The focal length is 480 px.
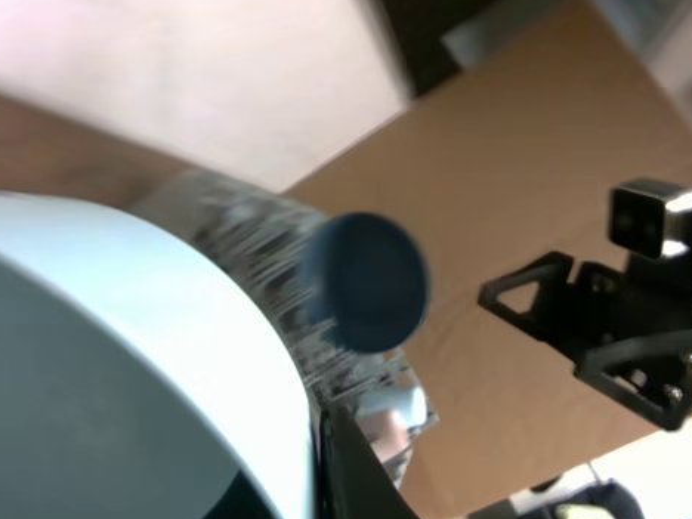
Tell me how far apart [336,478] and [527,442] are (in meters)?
1.071

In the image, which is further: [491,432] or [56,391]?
[491,432]

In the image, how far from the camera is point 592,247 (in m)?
0.985

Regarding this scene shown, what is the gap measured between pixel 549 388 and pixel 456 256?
325 millimetres

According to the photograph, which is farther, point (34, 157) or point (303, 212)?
point (303, 212)

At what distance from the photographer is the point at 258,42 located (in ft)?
2.006

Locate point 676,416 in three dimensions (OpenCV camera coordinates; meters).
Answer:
(0.183, 0.087, 0.276)

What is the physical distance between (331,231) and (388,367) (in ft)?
1.124

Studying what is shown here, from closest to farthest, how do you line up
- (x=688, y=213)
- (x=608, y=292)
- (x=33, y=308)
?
(x=33, y=308)
(x=688, y=213)
(x=608, y=292)

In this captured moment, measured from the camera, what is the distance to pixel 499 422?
3.351ft

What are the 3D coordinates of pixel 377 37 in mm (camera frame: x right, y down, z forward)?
(49, -347, 754)

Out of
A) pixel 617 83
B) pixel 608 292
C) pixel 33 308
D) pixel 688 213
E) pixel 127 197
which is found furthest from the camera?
pixel 617 83

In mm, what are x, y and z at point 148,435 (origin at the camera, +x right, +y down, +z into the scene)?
(-44, 39, 104)

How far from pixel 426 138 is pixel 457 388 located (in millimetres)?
549

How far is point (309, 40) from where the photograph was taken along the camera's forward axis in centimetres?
66.5

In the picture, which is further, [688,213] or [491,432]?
[491,432]

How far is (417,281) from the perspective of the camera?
659mm

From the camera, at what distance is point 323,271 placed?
717mm

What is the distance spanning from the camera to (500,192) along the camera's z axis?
1034 millimetres

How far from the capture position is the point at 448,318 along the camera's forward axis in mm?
1054

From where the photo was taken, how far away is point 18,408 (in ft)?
0.342

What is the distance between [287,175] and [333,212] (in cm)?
14.3

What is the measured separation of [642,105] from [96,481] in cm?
113.1
